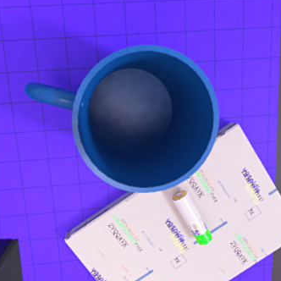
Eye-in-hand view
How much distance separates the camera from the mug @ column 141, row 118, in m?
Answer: 0.241 meters
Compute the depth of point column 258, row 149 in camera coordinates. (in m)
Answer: 0.264 meters
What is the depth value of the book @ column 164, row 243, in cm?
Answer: 25.3 centimeters
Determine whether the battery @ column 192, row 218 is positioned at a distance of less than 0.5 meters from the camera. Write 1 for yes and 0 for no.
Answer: 1
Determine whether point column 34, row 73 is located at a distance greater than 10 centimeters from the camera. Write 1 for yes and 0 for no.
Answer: 1
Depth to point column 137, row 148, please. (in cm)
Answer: 24.5 centimeters
